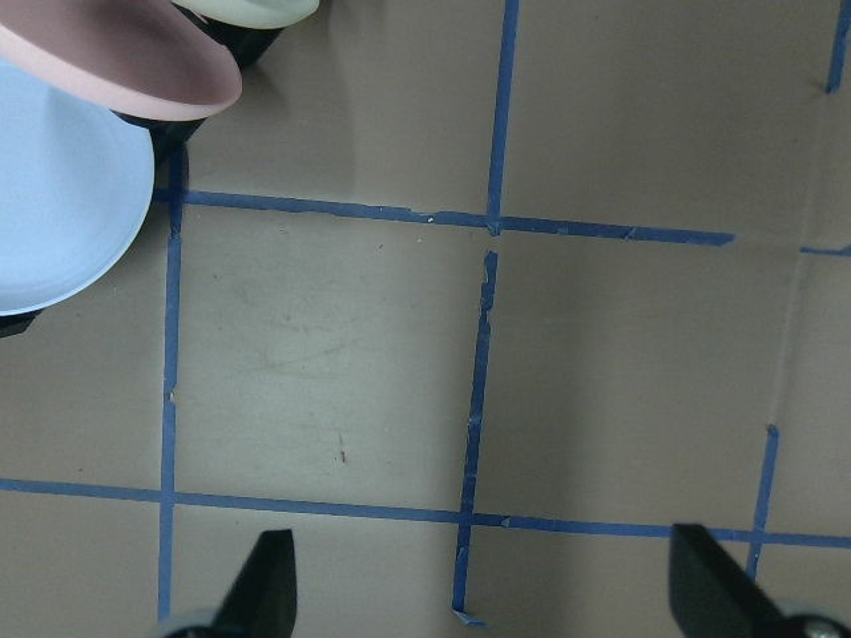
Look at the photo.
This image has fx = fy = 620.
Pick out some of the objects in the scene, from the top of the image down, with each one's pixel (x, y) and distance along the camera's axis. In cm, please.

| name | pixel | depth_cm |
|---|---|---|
| pink bowl | [145, 59] | 36.2 |
| light blue plate | [76, 178] | 44.1 |

